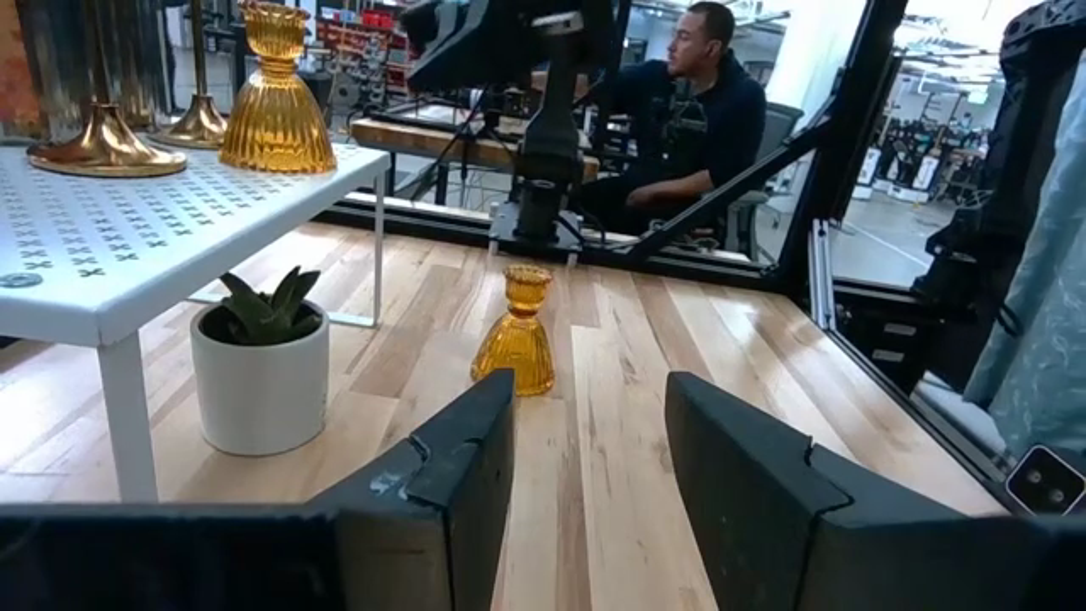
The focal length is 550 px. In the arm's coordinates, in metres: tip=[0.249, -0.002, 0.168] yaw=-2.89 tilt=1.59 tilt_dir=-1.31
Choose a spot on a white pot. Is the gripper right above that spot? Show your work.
White pot: at (262, 382)
Where the gripper would land: below the image
Gap right in the image: about -0.160 m
Gap up in the image: about 0.187 m
Image right, in the arm's axes = (cos(yaw), sin(yaw)) = (cos(-2.89), sin(-2.89)) = (-0.969, -0.249)
Image up, in the arm's axes = (-sin(yaw), cos(yaw)) = (0.249, -0.969)
Move = gap right * image right + gap up * image up = -0.160 * (-0.969, -0.249) + 0.187 * (0.249, -0.969) = (0.202, -0.141) m
Goal = tip + move = (0.249, -0.002) + (0.202, -0.141) = (0.451, -0.143) m
Distance to move = sqrt(0.202^2 + (-0.141)^2) = 0.246 m
Lined up (within 0.02 m)? 0.246 >= 0.02, so no
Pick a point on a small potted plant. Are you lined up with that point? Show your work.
Small potted plant: at (258, 331)
Where the gripper would land: below the image
Gap right in the image: about -0.170 m
Gap up in the image: about 0.204 m
Image right, in the arm's axes = (cos(yaw), sin(yaw)) = (cos(-2.89), sin(-2.89)) = (-0.969, -0.249)
Image up, in the arm's axes = (-sin(yaw), cos(yaw)) = (0.249, -0.969)
Move = gap right * image right + gap up * image up = -0.170 * (-0.969, -0.249) + 0.204 * (0.249, -0.969) = (0.216, -0.155) m
Goal = tip + move = (0.249, -0.002) + (0.216, -0.155) = (0.465, -0.157) m
Distance to move = sqrt(0.216^2 + (-0.155)^2) = 0.266 m
Lined up (within 0.02 m)? 0.266 >= 0.02, so no
